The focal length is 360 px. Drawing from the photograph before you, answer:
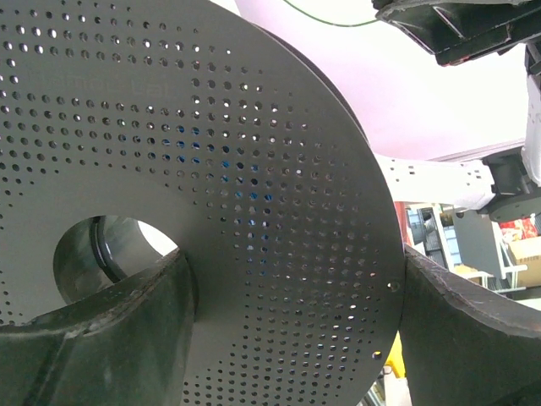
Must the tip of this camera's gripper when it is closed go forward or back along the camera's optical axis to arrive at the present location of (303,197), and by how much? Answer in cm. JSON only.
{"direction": "back", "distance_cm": 5.3}

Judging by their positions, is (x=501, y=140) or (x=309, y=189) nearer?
(x=309, y=189)

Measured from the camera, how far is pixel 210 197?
0.332 feet

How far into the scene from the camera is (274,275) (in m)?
0.104

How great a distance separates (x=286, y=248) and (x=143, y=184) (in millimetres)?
43

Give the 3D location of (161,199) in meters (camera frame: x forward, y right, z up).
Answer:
(0.104, -0.030, 0.001)

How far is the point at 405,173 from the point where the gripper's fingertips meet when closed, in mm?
405

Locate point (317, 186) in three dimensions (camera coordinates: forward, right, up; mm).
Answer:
(95, 12, 4)

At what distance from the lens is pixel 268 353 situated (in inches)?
4.46

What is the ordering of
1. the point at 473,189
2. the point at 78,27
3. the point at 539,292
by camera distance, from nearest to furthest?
the point at 78,27 → the point at 473,189 → the point at 539,292

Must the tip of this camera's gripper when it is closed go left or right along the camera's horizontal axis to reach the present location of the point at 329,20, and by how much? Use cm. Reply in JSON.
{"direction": "right", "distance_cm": 10.2}

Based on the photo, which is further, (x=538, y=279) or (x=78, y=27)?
(x=538, y=279)

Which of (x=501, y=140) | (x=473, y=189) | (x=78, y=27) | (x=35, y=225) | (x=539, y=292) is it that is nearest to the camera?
(x=78, y=27)

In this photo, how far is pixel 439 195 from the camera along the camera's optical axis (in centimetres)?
51.2

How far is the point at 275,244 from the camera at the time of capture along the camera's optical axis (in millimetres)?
101

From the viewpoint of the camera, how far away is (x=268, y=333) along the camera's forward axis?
0.111 m

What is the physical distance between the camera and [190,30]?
0.290 feet

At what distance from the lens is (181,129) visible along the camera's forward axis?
0.097 meters

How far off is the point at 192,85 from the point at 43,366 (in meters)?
0.074

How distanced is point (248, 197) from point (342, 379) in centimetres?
6.3

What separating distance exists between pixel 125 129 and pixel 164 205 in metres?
0.022

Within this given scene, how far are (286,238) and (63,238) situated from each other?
0.226ft

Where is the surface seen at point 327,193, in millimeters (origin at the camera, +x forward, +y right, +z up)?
(95, 15, 3)

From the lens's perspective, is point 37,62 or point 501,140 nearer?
point 37,62

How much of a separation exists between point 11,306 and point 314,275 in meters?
0.096

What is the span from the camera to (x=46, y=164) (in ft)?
0.342

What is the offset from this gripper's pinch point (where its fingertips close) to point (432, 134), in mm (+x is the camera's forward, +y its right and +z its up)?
(670, 368, 178)
